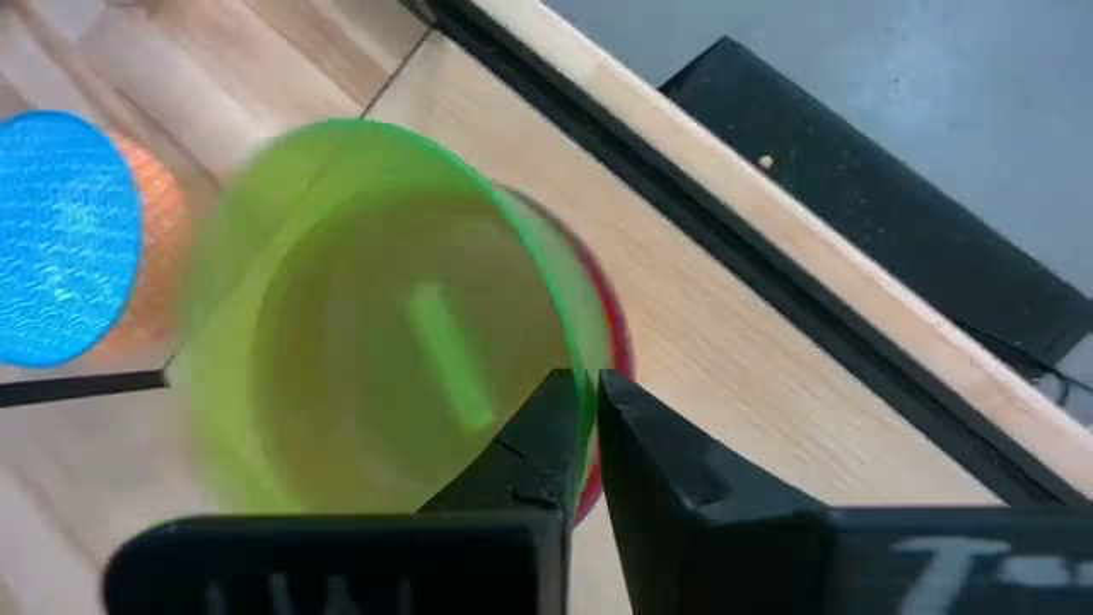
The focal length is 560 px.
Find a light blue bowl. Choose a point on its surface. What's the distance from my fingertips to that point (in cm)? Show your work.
Where the fingertips would meet: pixel (598, 402), depth: about 10.9 cm
Light blue bowl: pixel (70, 195), depth: about 25.9 cm
Forward = object depth - fingertip depth = 25.9 - 10.9 = 15.0 cm
Right of the fingertips: about -23.4 cm
Down from the fingertips: about -7.1 cm
Distance = sqrt(forward^2 + right^2 + down^2) = sqrt(15.0^2 + (-23.4)^2 + (-7.1)^2) = 28.7 cm
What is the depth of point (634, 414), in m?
0.085
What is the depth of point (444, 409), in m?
0.138
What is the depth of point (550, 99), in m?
0.242
